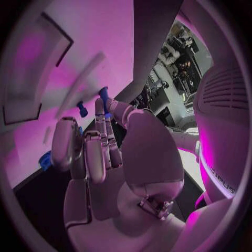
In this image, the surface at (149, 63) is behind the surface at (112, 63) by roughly 90 millimetres.
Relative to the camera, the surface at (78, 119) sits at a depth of 143 millimetres.
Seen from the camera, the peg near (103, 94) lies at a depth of 122 millimetres.
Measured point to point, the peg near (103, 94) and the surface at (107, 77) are 25 millimetres apart.
